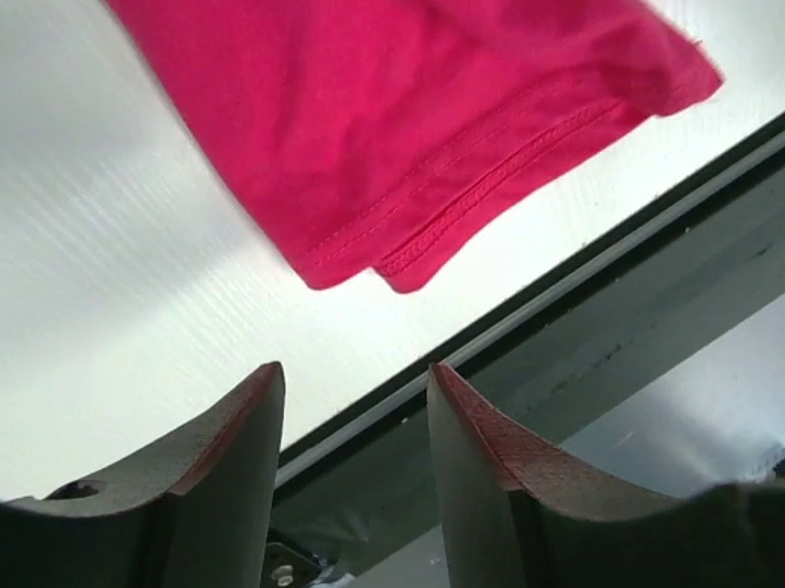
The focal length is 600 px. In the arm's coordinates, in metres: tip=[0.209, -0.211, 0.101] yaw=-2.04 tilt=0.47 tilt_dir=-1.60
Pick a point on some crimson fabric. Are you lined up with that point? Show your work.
Crimson fabric: pixel (378, 88)
Where the gripper would land: (240, 222)
Offset right in the picture ≈ 0.048 m
Offset up in the picture ≈ 0.045 m
Picture right, in the arm's axes = (cos(yaw), sin(yaw)) = (cos(-2.04), sin(-2.04)) = (-0.452, -0.892)
Picture up, in the arm's axes = (-sin(yaw), cos(yaw)) = (0.892, -0.452)
Move = offset right × picture right + offset up × picture up = 0.048 × (-0.452, -0.892) + 0.045 × (0.892, -0.452) = (0.018, -0.063) m
New position = tip + move = (0.209, -0.211) + (0.018, -0.063) = (0.227, -0.274) m
Distance to move = √(0.018² + (-0.063)²) = 0.066 m
Lined up (within 0.02 m)? 0.066 ≥ 0.02, so no
